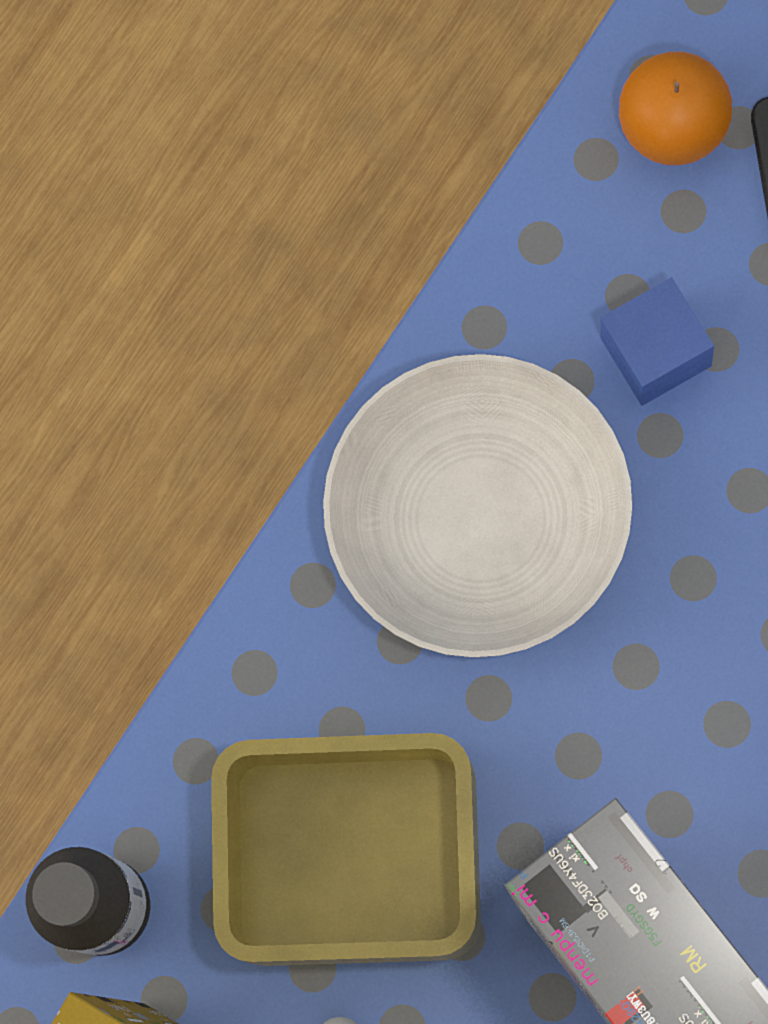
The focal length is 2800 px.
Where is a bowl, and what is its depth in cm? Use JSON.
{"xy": [477, 505], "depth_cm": 146.4}
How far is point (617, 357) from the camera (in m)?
1.458
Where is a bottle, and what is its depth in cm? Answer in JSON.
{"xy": [87, 902], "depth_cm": 133.9}
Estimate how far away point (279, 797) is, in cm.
144.3
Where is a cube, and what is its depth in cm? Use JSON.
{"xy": [656, 341], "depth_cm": 143.4}
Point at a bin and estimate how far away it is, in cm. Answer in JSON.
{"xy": [345, 850], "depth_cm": 143.5}
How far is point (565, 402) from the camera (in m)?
1.443
